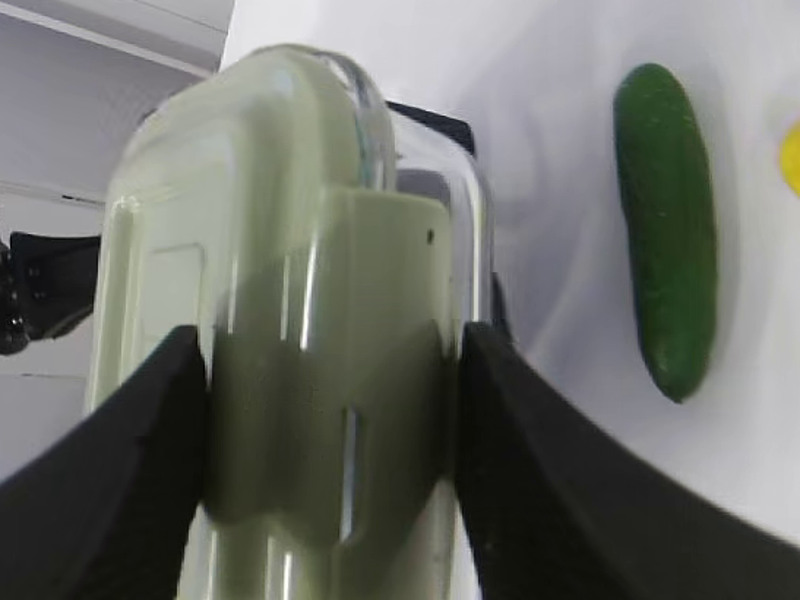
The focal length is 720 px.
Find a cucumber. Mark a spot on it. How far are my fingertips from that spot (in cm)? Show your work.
Where the fingertips would meet: at (328, 373), depth ≈ 12.1 cm
Cucumber: at (664, 179), depth ≈ 36.1 cm
Ahead = object depth - fingertip depth = 36.1 - 12.1 = 24.0 cm
Right of the fingertips ≈ 16.6 cm
Down from the fingertips ≈ -4.7 cm
Distance = √(ahead² + right² + down²) = √(24.0² + 16.6² + (-4.7)²) = 29.6 cm
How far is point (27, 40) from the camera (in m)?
1.171
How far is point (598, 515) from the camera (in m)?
0.068
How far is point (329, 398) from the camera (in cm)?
9.9
